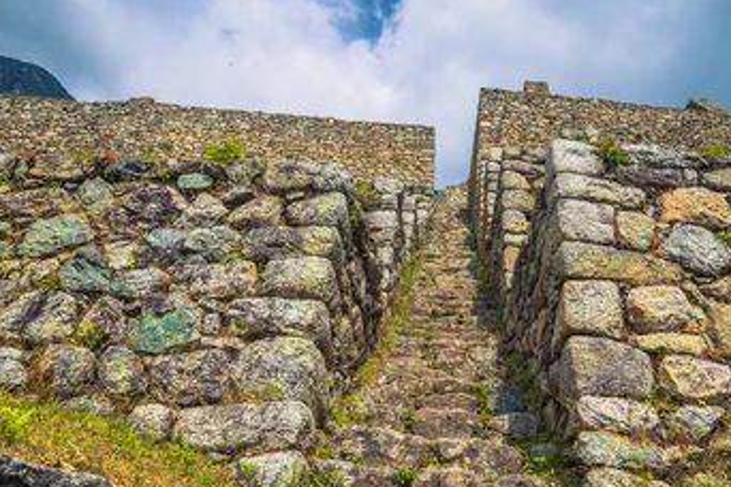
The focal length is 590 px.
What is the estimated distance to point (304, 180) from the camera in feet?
16.0

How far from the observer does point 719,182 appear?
15.0 ft

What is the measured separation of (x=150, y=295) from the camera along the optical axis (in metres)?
4.33

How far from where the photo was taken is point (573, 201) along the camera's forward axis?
447 centimetres

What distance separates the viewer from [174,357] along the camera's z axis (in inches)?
158

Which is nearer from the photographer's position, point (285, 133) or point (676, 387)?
point (676, 387)

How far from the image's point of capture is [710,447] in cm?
328

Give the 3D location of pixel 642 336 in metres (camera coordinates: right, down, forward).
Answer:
(1.90, 0.64, 3.77)

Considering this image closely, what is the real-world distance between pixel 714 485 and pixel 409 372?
312cm

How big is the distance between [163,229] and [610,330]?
3.35 m

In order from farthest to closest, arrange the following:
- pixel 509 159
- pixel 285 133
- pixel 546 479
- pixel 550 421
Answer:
pixel 285 133
pixel 509 159
pixel 550 421
pixel 546 479

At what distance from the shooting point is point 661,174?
464cm

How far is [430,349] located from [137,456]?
403cm

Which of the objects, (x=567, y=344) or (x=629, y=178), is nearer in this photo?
(x=567, y=344)

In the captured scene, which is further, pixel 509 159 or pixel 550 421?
pixel 509 159

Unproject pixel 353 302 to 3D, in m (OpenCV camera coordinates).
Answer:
(-0.08, 0.54, 5.46)

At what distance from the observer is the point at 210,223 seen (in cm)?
473

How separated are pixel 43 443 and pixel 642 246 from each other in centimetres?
385

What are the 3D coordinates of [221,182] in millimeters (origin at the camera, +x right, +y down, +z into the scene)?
(-1124, -485, 4963)

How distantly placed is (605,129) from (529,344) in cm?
1351

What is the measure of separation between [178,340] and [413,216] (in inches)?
303

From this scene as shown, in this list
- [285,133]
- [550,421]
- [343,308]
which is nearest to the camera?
[550,421]

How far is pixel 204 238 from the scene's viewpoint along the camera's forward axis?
461 cm
